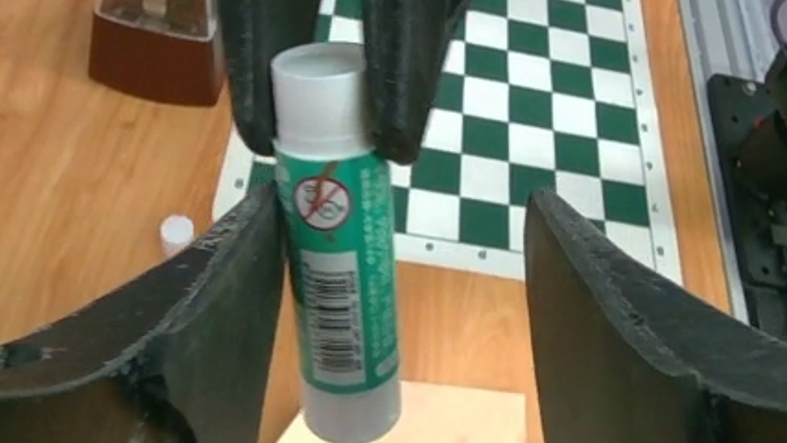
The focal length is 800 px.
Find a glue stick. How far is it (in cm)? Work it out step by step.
Location: (336, 183)
Opposite edges: (290, 249), (391, 238)
Size in pixels = √((391 − 290)² + (249 − 238)²) = 102 px
Real size ≈ 1.7 cm
Depth = focal length × real size ÷ size in pixels = 800 × 1.7 ÷ 102 = 13.3 cm
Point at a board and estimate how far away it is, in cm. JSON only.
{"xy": [546, 109], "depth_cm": 64.2}
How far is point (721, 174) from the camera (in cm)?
64.5
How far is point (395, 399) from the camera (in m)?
0.15
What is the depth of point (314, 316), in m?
0.14
